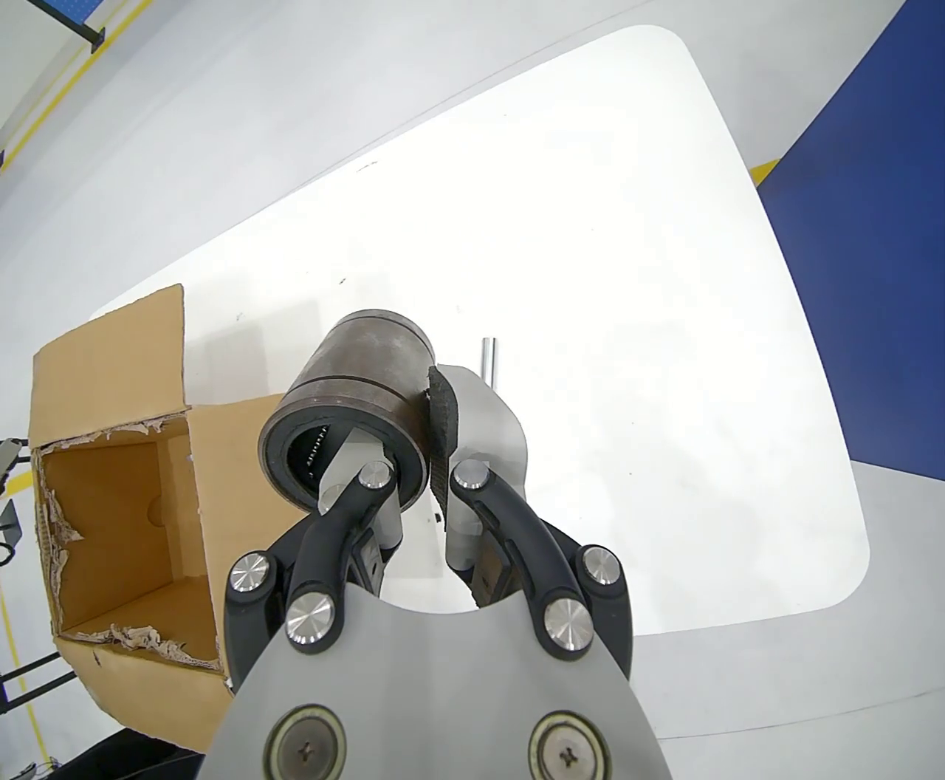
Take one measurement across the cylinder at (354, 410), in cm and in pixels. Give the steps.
Physical size ≈ 4.7 cm
Opposite edges: (276, 406), (428, 414)
Size in the image = sqrt((428 - 276)^2 + (414 - 406)^2) = 152 px
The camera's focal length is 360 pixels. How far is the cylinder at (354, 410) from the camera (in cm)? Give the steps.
Distance from the camera = focal length * physical size / size in the image = 360 * 4.7 / 152 = 11.1 cm
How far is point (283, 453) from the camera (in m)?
0.11
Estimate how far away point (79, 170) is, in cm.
177.3
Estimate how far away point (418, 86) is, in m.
1.13
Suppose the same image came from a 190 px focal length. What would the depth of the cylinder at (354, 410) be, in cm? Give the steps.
Distance from the camera = focal length * physical size / size in the image = 190 * 4.7 / 152 = 5.9 cm
